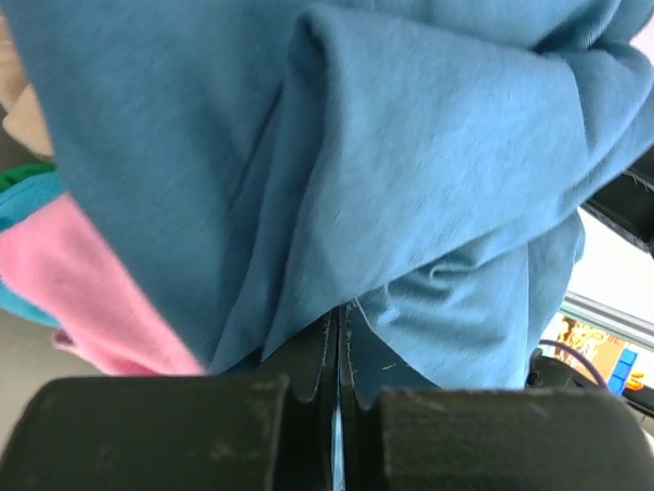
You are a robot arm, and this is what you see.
Which is nearer to the camera, would you say: the point at (x=625, y=321) or the point at (x=386, y=24)?
=> The point at (x=386, y=24)
From the camera, how far is the point at (x=485, y=176)?
=> 4.8 inches
Now find how far the point at (x=625, y=321) is from the point at (x=485, y=176).
=> 26.8 inches
What's the depth of the point at (x=131, y=340) in this frame?
=> 4.4 inches
Find the distance between the point at (x=21, y=198) and the camera.
=> 4.3 inches
From the camera, how far is the point at (x=151, y=5)?
=> 3.8 inches
Compute the depth of the point at (x=15, y=127) in camera coordinates.
=> 4.5 inches
